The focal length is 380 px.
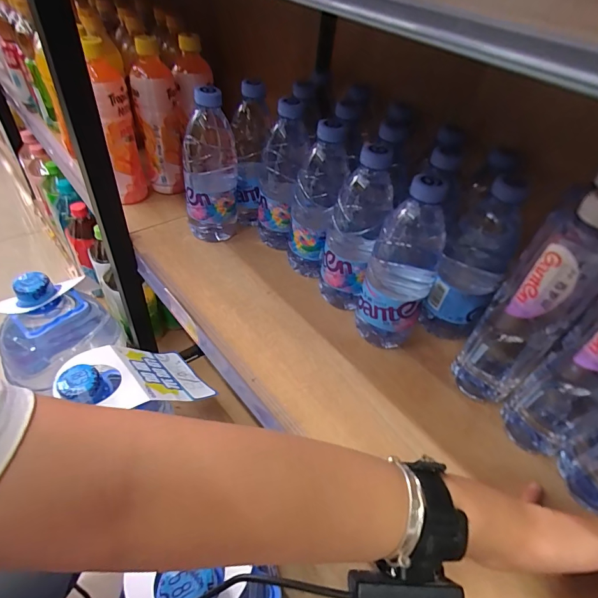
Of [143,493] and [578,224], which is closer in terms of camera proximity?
[143,493]

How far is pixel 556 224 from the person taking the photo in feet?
0.983

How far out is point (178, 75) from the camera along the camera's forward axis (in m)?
0.571

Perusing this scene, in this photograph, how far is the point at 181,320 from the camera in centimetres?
47.9

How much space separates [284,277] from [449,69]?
1.040ft

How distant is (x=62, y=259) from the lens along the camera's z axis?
116.9 centimetres

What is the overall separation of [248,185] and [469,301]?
0.335 m

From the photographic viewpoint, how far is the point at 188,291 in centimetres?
48.4

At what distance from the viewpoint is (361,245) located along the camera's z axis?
1.375 ft

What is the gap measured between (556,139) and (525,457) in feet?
1.050

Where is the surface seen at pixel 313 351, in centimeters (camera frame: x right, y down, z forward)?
(1.7, 6.1, 43.9)

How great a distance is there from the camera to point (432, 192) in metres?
0.337

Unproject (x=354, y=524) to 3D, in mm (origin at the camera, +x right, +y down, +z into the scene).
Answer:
(31, 126, 211)

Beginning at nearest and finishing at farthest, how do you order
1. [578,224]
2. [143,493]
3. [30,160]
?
1. [143,493]
2. [578,224]
3. [30,160]

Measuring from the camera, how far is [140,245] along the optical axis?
54.3 centimetres

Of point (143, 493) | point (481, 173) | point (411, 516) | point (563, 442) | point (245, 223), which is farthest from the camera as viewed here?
point (245, 223)

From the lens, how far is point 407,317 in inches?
16.13

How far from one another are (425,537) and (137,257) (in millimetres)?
472

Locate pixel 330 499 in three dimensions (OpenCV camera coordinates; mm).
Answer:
(17, 111, 210)

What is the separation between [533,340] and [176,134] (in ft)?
1.818

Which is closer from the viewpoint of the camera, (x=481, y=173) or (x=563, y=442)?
(x=563, y=442)

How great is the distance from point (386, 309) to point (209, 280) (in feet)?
0.777

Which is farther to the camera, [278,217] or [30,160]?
[30,160]
